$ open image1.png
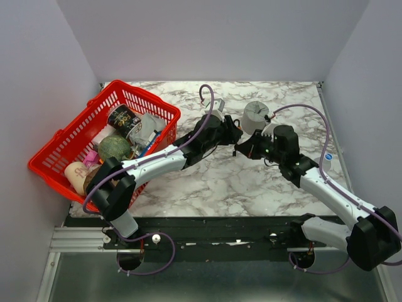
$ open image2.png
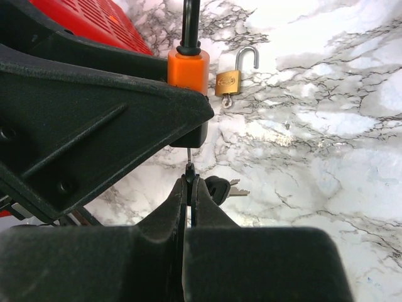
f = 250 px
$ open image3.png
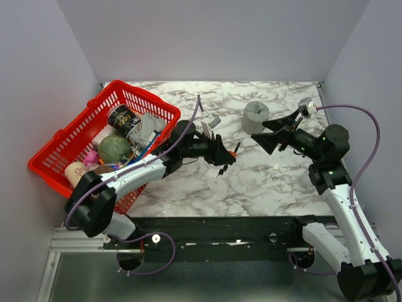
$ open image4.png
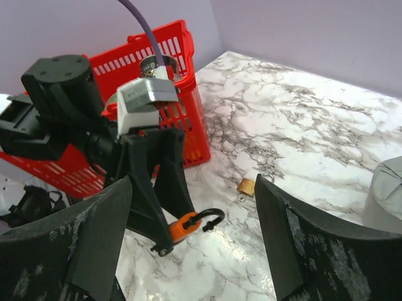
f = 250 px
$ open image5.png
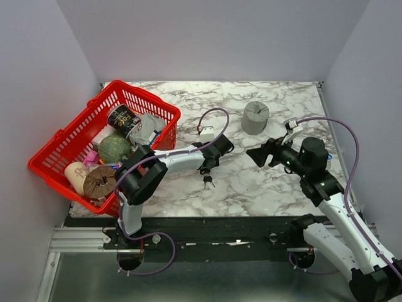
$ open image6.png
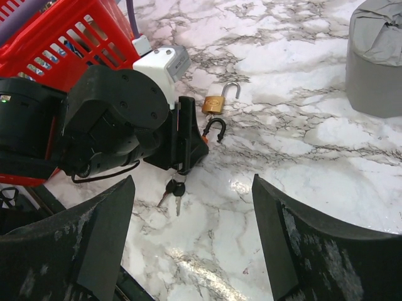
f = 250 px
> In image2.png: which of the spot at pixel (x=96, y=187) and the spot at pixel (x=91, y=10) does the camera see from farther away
The spot at pixel (x=91, y=10)
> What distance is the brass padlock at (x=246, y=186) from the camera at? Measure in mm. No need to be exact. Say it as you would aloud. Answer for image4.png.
Five hundred eleven millimetres
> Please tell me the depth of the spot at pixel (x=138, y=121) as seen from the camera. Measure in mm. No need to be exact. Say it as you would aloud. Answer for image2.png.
One hundred three millimetres
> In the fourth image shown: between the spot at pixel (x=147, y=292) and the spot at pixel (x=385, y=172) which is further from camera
The spot at pixel (x=147, y=292)
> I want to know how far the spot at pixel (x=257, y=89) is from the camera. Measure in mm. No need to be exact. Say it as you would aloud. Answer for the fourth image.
Seven hundred thirty-five millimetres
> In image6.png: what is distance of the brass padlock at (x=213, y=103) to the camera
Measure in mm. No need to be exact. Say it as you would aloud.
Four hundred thirty-two millimetres
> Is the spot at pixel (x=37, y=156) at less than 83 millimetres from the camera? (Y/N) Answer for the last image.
N
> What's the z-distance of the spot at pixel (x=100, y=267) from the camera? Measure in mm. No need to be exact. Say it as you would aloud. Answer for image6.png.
One hundred millimetres
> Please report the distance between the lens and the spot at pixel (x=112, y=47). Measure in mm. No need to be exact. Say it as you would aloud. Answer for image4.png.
Seven hundred forty-six millimetres
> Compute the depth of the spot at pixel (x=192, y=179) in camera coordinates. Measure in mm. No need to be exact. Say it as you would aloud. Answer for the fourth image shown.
Five hundred eighty millimetres
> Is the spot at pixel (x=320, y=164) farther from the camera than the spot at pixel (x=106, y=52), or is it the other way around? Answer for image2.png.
The spot at pixel (x=320, y=164)
